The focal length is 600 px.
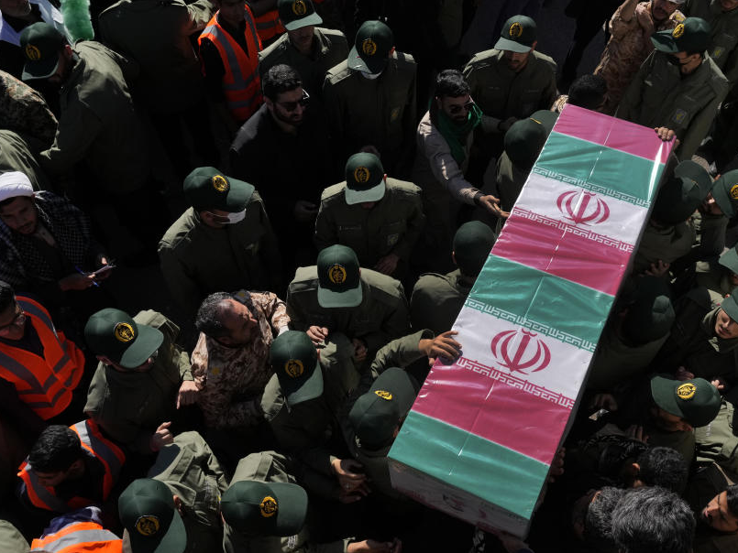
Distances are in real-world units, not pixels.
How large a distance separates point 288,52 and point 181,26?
0.93 m

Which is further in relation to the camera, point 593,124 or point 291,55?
point 291,55

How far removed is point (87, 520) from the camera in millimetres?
3239

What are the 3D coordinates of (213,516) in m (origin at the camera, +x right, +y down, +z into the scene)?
(-0.87, 1.35, 3.39)

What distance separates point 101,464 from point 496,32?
6.25 metres

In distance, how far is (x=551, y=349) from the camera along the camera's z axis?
10.7 feet

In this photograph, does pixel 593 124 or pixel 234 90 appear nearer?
pixel 593 124

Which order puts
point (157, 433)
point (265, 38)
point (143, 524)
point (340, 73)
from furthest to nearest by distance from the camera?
point (265, 38) > point (340, 73) > point (157, 433) > point (143, 524)

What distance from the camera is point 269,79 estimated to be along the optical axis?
4.36 m

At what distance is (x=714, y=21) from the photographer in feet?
17.9

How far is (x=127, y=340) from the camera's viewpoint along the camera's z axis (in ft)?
11.6

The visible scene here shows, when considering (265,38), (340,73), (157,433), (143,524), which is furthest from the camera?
(265,38)

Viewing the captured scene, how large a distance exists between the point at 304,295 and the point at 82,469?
166 centimetres

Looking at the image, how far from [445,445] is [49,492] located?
2191 mm

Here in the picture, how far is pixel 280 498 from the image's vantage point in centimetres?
317

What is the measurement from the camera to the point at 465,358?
10.7ft

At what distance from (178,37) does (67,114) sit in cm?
121

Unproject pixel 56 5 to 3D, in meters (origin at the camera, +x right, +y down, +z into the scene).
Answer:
(-3.22, -2.80, 6.24)

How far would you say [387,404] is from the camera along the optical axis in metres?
3.25

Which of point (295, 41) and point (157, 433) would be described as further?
point (295, 41)

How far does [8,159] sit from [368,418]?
10.6 feet

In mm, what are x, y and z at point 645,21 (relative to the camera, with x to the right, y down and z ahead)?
(2473, -2279, 5403)

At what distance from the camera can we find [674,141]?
4.07m
